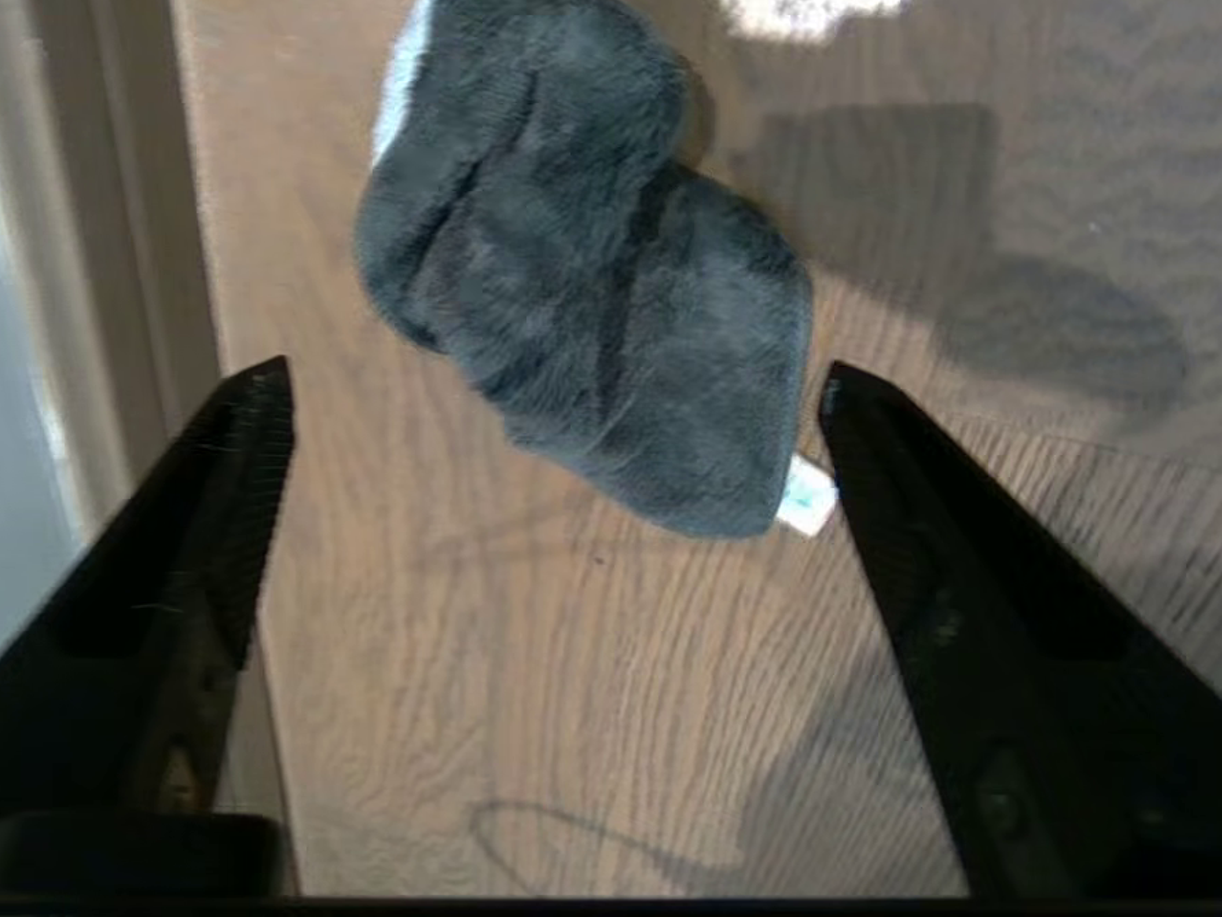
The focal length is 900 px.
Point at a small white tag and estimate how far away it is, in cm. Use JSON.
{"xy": [807, 496], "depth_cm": 28.2}
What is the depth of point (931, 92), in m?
0.21
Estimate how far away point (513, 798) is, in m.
0.43
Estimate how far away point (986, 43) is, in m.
0.20
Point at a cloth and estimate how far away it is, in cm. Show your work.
Pixel: (578, 256)
Edge pixels: (503, 418), (685, 97)
Size in pixels = sqrt((685 - 503)^2 + (418 - 97)^2) = 369 px
Physical size: about 8.1 cm
Distance from the camera = focal length * physical size / size in pixels = 900 * 8.1 / 369 = 19.8 cm
